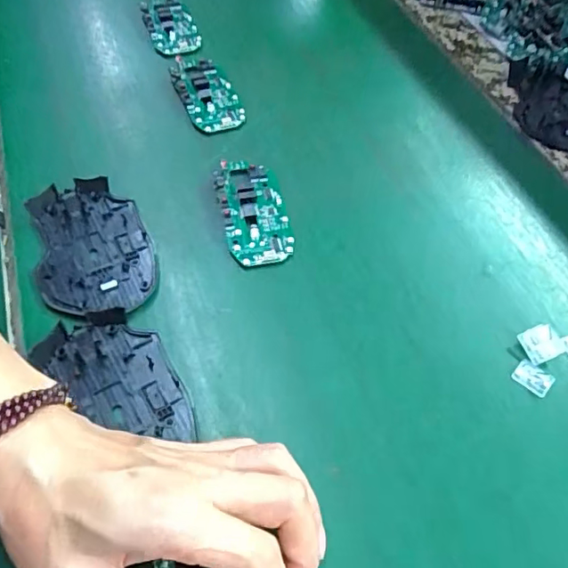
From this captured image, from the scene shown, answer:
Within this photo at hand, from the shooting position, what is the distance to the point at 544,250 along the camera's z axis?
0.37 metres

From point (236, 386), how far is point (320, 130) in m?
0.24

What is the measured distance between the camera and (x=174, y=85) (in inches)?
17.82

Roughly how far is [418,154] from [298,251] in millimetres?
138

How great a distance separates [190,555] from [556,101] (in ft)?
1.46

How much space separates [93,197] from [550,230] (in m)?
0.33

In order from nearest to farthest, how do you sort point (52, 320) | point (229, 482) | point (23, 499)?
point (23, 499), point (229, 482), point (52, 320)

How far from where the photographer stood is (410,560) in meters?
0.26

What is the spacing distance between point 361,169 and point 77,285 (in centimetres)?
22.8

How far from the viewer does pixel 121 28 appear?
1.648 ft

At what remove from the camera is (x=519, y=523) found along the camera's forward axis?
10.66 inches

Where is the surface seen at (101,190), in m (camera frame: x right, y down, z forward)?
(-0.131, -0.067, 0.384)

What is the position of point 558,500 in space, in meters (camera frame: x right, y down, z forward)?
(0.143, 0.112, 0.278)

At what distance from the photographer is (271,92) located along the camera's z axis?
47.8 cm

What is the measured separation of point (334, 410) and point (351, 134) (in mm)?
238

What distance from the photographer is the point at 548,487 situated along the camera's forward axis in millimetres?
282

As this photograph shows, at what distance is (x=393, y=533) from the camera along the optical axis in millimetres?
269

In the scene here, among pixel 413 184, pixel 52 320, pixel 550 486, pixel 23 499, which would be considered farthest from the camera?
pixel 413 184

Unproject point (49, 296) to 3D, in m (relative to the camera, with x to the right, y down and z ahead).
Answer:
(-0.148, 0.008, 0.338)

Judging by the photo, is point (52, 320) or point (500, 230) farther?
point (500, 230)

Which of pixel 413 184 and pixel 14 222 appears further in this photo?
pixel 413 184

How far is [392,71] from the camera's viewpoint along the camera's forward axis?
48.7 centimetres
